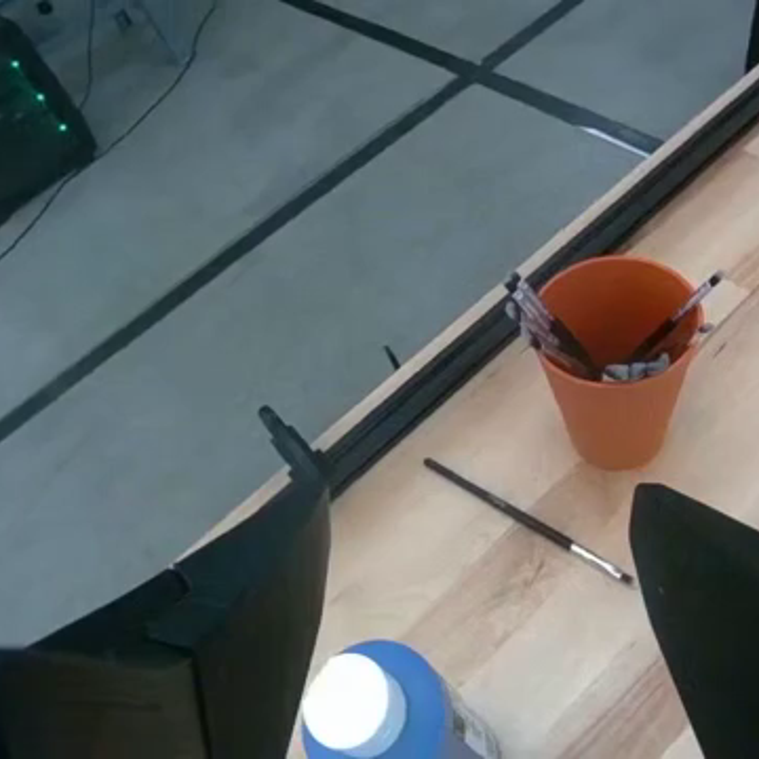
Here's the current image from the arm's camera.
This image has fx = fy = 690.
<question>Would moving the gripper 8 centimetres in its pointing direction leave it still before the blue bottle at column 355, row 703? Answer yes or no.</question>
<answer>No.</answer>
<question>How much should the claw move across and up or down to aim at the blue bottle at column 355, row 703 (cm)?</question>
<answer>Left 3.3 centimetres, down 10.1 centimetres.</answer>
